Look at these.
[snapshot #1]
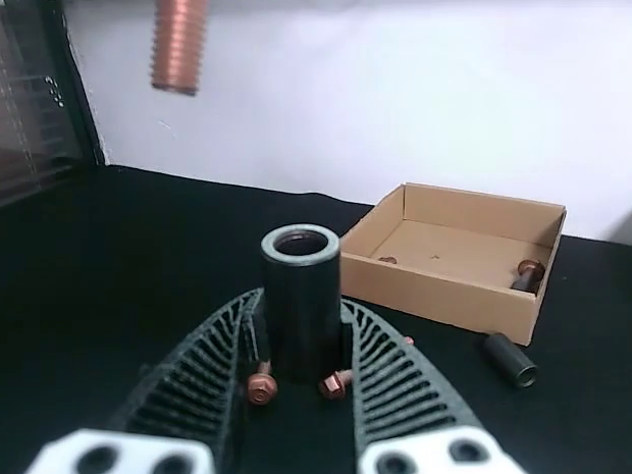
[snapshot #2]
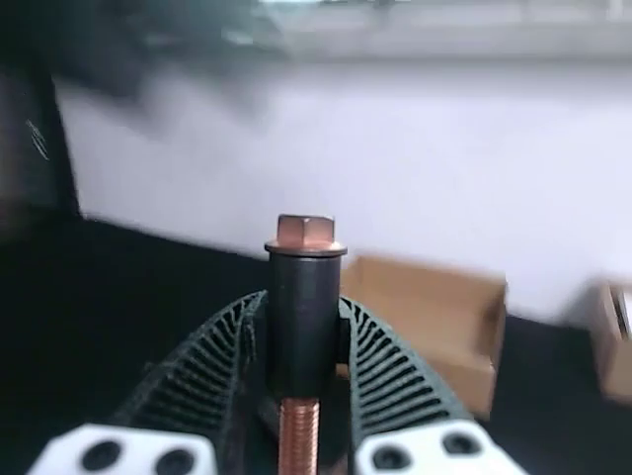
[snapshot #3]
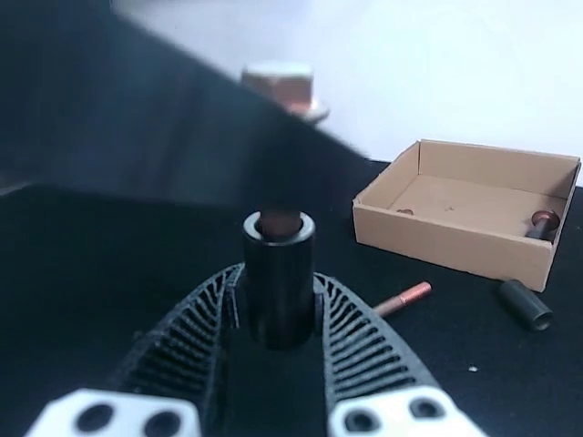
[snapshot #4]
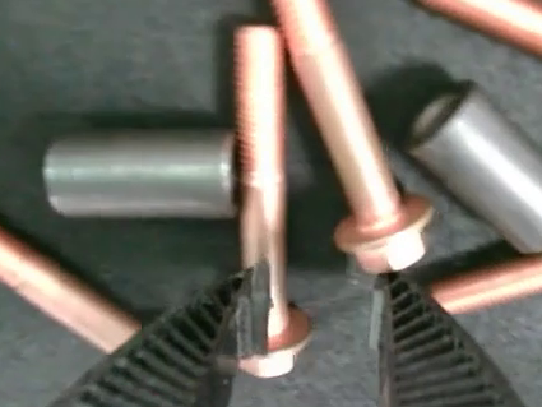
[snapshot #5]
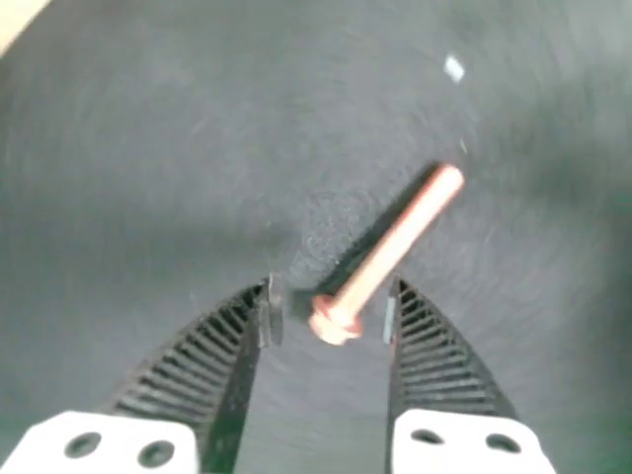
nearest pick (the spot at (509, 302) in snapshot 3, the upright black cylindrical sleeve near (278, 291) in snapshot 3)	the upright black cylindrical sleeve near (278, 291) in snapshot 3
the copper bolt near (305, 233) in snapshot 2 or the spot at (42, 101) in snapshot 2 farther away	the spot at (42, 101) in snapshot 2
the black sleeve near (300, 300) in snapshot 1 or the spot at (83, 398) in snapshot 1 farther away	the spot at (83, 398) in snapshot 1
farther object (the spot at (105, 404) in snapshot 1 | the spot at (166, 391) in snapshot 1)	the spot at (105, 404) in snapshot 1
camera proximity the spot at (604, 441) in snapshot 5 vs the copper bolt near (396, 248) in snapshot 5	the copper bolt near (396, 248) in snapshot 5
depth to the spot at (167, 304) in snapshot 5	171 mm
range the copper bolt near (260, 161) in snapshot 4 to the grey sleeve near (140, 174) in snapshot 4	24 mm
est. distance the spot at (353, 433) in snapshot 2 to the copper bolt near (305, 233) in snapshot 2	51 mm
